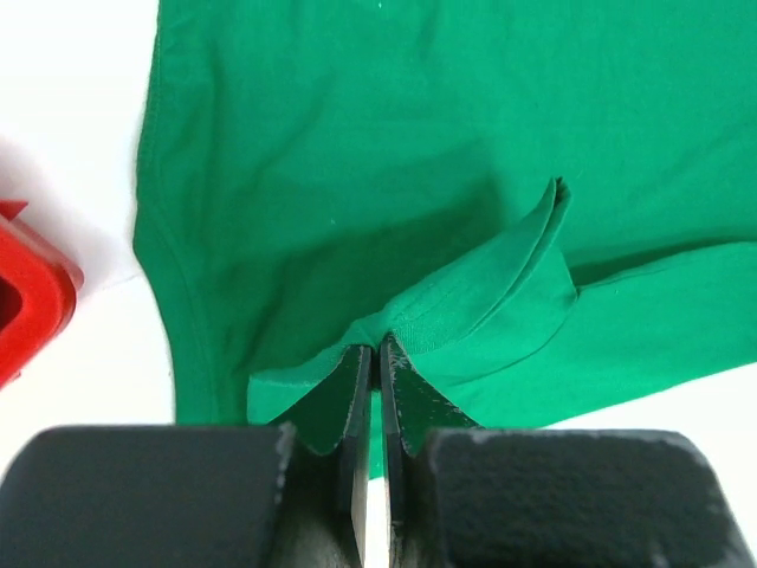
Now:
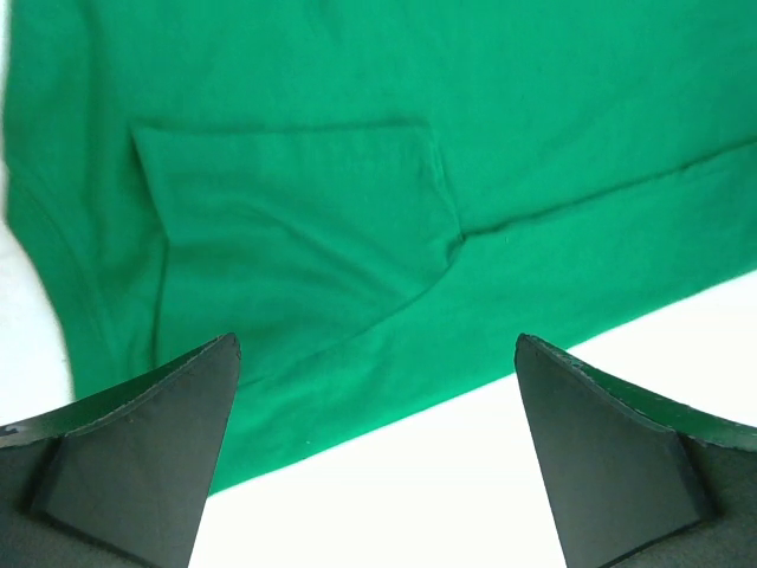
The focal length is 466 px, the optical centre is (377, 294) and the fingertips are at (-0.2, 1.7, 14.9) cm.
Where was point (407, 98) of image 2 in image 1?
[498, 145]
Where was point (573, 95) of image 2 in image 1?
[671, 138]
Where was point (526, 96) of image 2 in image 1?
[621, 140]
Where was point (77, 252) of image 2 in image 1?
[188, 280]
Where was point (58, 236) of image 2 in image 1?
[174, 264]
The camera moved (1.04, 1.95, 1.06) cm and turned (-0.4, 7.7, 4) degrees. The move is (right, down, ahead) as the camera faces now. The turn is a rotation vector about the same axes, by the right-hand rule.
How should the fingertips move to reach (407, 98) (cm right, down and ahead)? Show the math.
In image 1: (498, 145)
Lens distortion: small
Without the rotation = (498, 145) rotated by (0.4, -7.7, -4) degrees = (423, 139)
Disparity in y = 139 − 98 = 41 px
Pixels from centre = 139 − 294 = -155 px
Depth = (focal length × move down − pixels from centre × move ahead) / disparity = (466 × 1.95 − (-155) × 1.06) / 41 = (908.7 − (-164.3)) / 41 = 1073 / 41 = 26.2 cm
Right of the camera = (x − centre x) × depth / focal length = (407 − 377) × 26.2 / 466 = 1.7 cm
Down from the camera = (y − centre y) × depth / focal length = (98 − 294) × 26.2 / 466 = -11.0 cm
Offset = (right, down, depth) − fingertips = (1.7, -11.0, 26.2) − (-0.2, 1.7, 14.9) = (1.9, -12.7, 11.3) cm
Between the fingers? no
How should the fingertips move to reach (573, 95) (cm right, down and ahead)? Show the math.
In image 1: (671, 138)
Lens distortion: small
Without the rotation = (671, 138) rotated by (0.4, -7.7, -4) degrees = (580, 129)
Disparity in y = 129 − 95 = 34 px
Pixels from centre = 129 − 294 = -165 px
Depth = (focal length × move down − pixels from centre × move ahead) / disparity = (466 × 1.95 − (-165) × 1.06) / 34 = (908.7 − (-174.9)) / 34 = 1083.6 / 34 = 31.9 cm
Right of the camera ≈ 13.6 cm
Down from the camera ≈ -13.8 cm
Offset = (right, down, depth) − fingertips = (13.6, -13.8, 31.9) − (-0.2, 1.7, 14.9) = (13.8, -15.5, 17.0) cm
Between the fingers? no
